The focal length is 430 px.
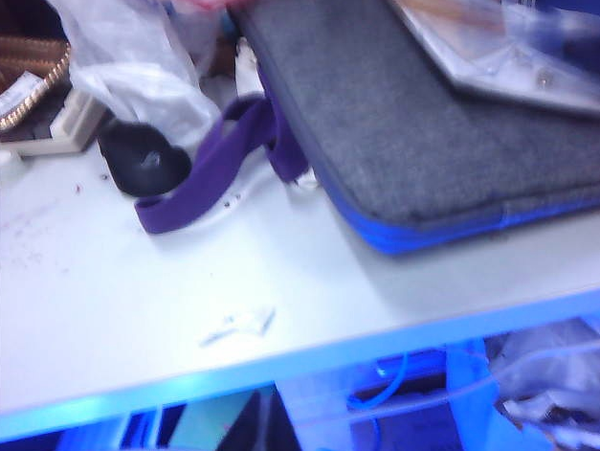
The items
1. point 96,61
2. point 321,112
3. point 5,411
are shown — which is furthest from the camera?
point 96,61

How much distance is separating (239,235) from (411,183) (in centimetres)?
13.5

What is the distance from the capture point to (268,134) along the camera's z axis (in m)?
0.35

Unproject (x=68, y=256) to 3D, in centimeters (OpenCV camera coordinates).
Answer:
(-17.1, 2.3, 32.6)

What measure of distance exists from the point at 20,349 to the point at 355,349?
0.20 m

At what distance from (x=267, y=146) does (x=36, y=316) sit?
0.660 feet

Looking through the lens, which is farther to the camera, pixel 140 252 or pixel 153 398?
pixel 140 252

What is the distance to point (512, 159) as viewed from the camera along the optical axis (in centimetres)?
24.1

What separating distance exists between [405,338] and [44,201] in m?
0.33

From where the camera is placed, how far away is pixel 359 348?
0.24 m

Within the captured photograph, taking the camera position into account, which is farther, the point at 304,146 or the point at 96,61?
the point at 96,61

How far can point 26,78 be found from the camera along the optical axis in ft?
1.48

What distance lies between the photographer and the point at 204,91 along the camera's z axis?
0.51 m

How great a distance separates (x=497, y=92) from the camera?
261mm

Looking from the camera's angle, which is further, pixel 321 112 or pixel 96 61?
pixel 96 61

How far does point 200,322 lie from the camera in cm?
25.9

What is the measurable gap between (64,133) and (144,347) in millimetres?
280

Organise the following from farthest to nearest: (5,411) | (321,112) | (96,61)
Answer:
(96,61) → (321,112) → (5,411)

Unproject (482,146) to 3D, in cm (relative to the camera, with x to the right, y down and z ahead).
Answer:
(10.4, -4.5, 24.6)

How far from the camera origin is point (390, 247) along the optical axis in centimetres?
22.2

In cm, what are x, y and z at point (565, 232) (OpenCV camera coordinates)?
(16.4, 0.4, 26.8)

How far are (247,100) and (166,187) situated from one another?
0.10 meters

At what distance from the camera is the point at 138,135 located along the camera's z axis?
1.245 ft
